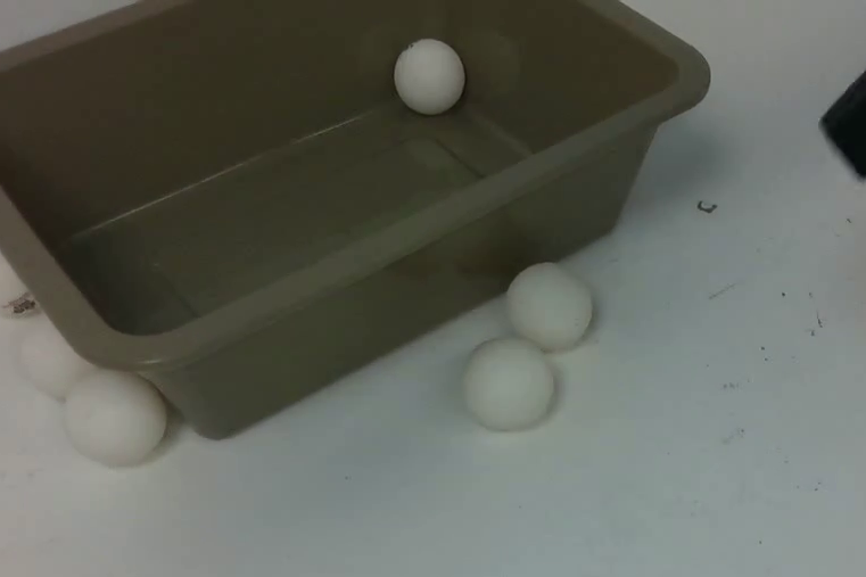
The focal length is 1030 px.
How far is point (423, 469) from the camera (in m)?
0.439
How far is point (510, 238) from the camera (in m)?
0.458
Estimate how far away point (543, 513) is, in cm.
42.3
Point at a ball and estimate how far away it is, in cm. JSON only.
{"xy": [508, 371], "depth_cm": 42.4}
